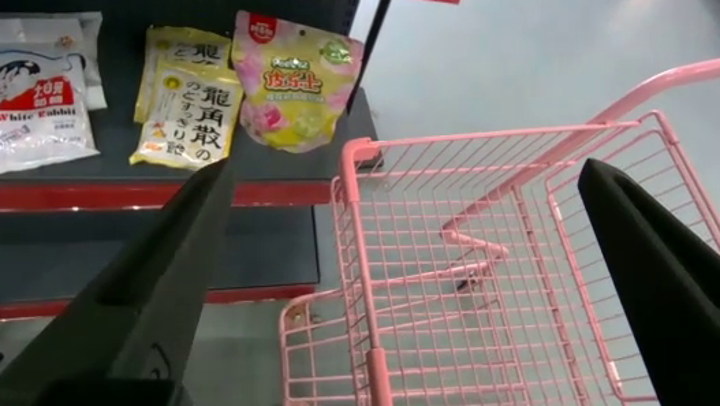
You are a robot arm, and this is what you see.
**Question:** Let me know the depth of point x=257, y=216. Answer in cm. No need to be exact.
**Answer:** 105 cm

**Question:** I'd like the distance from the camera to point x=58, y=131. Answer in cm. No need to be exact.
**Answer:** 61 cm

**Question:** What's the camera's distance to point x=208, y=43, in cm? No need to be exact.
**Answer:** 75 cm

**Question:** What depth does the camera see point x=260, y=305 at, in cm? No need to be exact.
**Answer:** 106 cm

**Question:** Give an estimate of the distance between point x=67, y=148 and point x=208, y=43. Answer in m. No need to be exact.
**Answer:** 0.27 m

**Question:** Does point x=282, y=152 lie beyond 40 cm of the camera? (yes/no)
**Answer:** Yes

